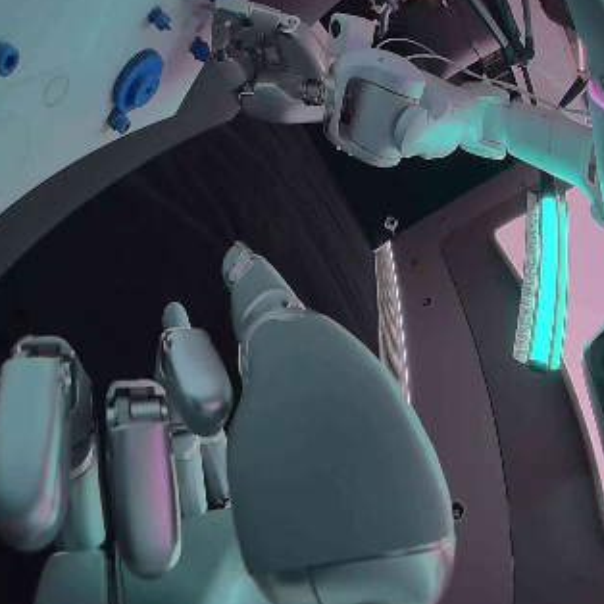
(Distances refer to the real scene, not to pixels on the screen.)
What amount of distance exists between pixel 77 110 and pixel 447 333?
2082 millimetres

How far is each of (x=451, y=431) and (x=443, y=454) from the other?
0.122 metres

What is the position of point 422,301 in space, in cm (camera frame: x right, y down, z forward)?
(103.1, -3.2, 214.8)

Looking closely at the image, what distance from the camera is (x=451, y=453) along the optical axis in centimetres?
125.6

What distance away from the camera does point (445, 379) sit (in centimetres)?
157.1

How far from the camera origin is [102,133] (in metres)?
0.214

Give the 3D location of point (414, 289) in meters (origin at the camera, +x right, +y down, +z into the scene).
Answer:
(1.028, -0.113, 2.308)

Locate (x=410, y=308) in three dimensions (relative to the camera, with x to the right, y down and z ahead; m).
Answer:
(0.941, 0.024, 2.188)

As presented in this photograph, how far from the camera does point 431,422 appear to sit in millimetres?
1450

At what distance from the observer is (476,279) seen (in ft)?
6.185

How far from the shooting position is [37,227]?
7.85 inches

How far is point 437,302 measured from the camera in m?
2.023

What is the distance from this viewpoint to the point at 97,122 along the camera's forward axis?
0.192 m

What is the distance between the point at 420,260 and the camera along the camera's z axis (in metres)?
2.493
